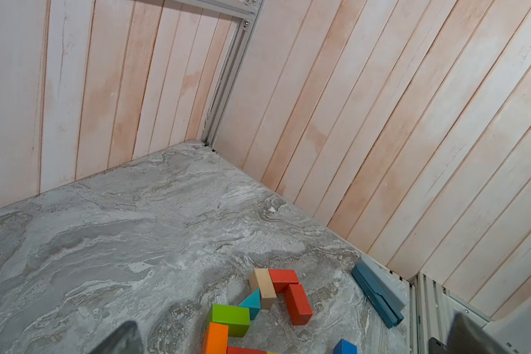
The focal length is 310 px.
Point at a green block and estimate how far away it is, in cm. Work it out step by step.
Location: (227, 315)
Edges: (208, 318), (249, 322)
Span in the image = √((249 - 208)² + (322 - 318)²) = 41 px
Actual span ≈ 6.3 cm
Distance = focal length · actual span / span in the image = 310 · 6.3 / 41 = 47.6 cm
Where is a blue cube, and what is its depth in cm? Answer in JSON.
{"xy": [344, 351], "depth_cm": 51.0}
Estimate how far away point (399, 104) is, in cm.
78.4
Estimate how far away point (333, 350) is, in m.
0.537
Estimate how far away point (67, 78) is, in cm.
48.4
